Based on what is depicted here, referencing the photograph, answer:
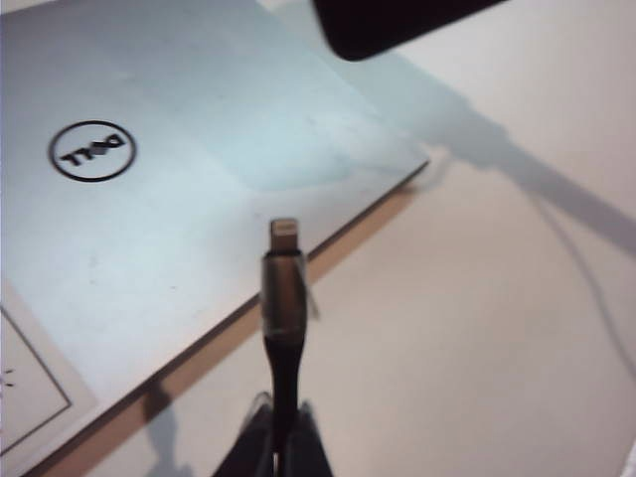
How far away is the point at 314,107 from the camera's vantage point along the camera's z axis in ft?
0.946

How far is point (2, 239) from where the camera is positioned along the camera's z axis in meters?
0.197

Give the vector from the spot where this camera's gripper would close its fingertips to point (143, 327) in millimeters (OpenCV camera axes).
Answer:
(-69, 0, 99)

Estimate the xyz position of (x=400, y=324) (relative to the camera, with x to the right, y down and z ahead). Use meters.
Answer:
(0.041, 0.047, 0.248)

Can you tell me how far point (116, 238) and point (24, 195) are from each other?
0.154 ft

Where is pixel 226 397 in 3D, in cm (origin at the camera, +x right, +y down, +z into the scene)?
(-4.6, 7.2, 20.6)

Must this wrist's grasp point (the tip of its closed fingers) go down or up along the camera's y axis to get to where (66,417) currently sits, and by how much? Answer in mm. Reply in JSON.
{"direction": "down", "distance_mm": 29}

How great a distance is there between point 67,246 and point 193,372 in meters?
0.080

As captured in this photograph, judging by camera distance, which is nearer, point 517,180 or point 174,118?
point 174,118

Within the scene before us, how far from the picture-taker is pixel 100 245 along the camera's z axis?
0.207 metres

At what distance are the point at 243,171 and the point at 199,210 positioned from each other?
3.6 cm

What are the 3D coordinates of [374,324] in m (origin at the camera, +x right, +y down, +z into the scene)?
(0.026, 0.046, 0.243)

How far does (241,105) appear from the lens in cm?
27.3

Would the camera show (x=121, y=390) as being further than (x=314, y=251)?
No

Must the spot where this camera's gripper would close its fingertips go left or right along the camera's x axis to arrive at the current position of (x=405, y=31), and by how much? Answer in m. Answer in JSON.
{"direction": "right", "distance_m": 0.038}

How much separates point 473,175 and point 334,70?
12.8 centimetres

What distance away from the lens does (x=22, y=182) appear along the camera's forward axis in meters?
0.213

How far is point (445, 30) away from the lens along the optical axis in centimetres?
40.7

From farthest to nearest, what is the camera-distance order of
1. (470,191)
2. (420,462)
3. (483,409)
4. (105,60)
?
(470,191), (105,60), (483,409), (420,462)

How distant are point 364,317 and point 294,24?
0.796 ft

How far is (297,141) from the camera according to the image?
27.0 centimetres

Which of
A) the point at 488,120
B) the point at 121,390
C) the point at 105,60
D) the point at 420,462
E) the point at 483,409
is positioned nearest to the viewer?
the point at 121,390

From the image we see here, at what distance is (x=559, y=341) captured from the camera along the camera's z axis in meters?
0.269

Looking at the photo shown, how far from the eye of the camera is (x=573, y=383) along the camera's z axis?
257mm

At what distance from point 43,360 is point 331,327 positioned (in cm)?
12.8

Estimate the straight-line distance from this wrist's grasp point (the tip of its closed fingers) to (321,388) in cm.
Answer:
12.9

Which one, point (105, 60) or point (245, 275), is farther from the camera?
point (105, 60)
